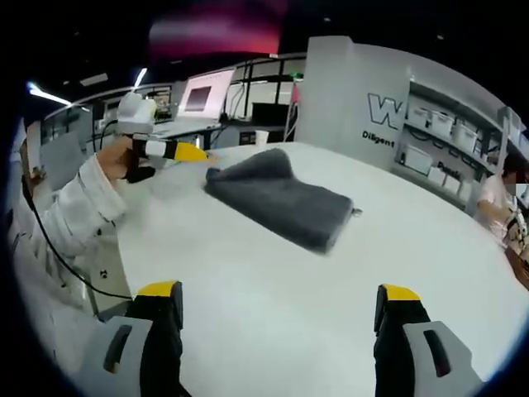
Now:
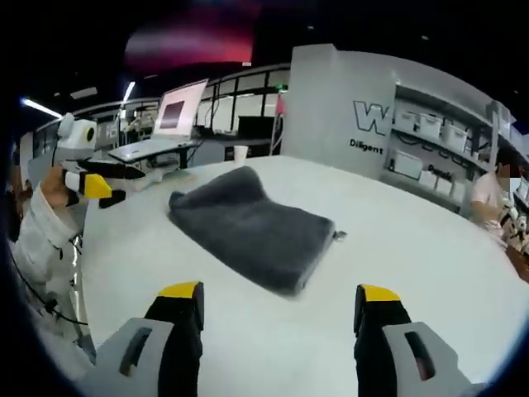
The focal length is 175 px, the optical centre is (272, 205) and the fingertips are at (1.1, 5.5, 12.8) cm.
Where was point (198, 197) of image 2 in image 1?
[235, 172]
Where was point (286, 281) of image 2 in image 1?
[318, 241]
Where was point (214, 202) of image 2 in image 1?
[248, 177]
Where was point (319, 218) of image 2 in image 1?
[340, 196]
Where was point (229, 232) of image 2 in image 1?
[266, 202]
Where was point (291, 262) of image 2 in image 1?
[322, 225]
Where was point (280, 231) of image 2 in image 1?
[309, 203]
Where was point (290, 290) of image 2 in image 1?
[322, 247]
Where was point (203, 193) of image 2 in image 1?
[240, 169]
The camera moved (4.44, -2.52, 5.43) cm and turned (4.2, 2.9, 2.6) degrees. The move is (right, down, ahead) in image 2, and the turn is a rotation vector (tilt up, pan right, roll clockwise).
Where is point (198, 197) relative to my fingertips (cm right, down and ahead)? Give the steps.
In image 1: (235, 172)
Lens distortion: too large to triangulate
Depth ≈ 32.9 cm
Right of the camera ≈ -14.8 cm
Down from the camera ≈ -1.6 cm
Offset = (right, down, depth) − fingertips = (-14.8, -1.6, 32.9) − (1.1, 5.5, 12.8) = (-15.9, -7.1, 20.1) cm
If I closed now, would that point be between the fingertips? no
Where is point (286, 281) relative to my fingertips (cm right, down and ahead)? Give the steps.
In image 1: (318, 241)
Lens distortion: too large to triangulate
Depth ≈ 21.1 cm
Right of the camera ≈ 1.7 cm
Down from the camera ≈ 9.8 cm
Offset = (right, down, depth) − fingertips = (1.7, 9.8, 21.1) − (1.1, 5.5, 12.8) = (0.6, 4.3, 8.3) cm
If I closed now, would that point be between the fingertips? no
